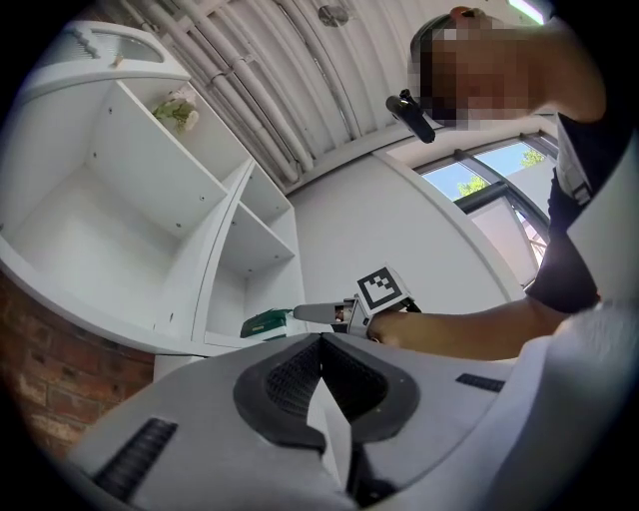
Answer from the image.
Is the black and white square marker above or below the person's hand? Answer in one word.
Above
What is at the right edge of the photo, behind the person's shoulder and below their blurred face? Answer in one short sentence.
It is a window.
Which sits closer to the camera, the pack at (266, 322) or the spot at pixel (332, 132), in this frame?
Should be the pack at (266, 322).
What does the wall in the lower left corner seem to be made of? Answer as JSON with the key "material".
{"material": "brick"}
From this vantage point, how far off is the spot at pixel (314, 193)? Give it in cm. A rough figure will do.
142 cm from the camera.
